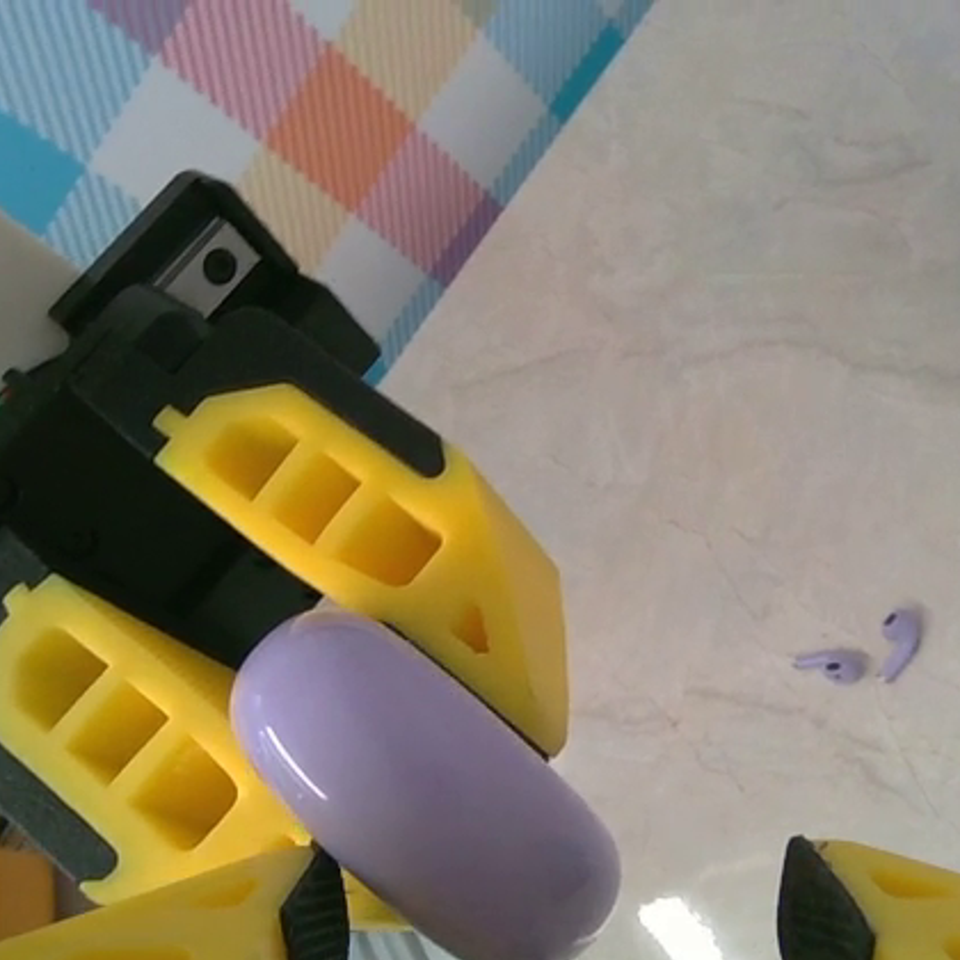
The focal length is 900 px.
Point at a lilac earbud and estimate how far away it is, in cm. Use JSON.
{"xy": [904, 627], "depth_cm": 39.1}
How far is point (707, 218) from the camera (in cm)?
57.2
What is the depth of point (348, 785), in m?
0.09
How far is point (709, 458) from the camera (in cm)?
50.1
